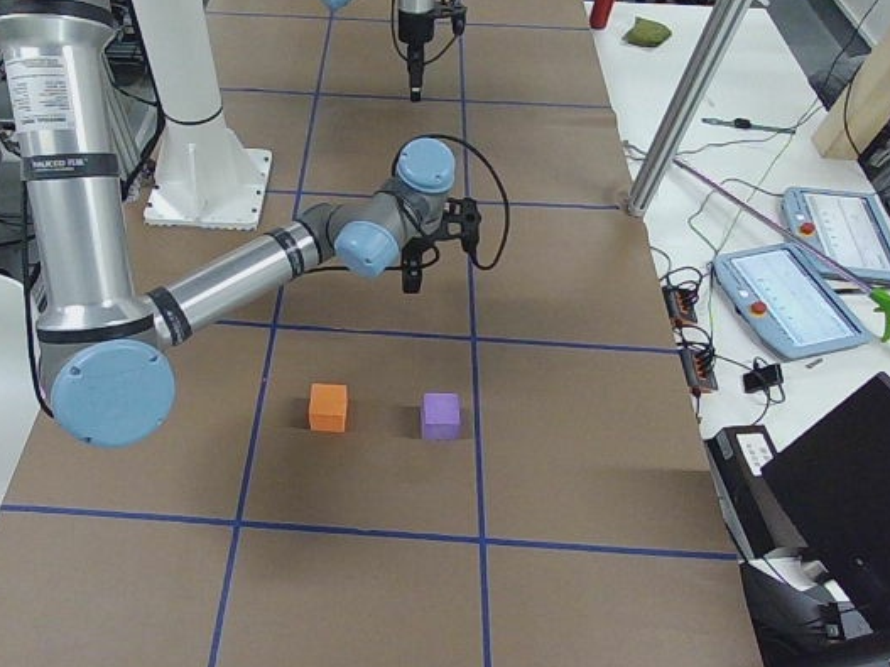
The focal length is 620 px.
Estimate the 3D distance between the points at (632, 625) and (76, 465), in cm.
93.0
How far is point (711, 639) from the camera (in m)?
0.916
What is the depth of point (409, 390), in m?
1.161
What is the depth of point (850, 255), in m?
1.472
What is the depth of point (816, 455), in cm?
90.2
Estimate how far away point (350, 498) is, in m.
1.041
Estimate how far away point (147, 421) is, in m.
0.646
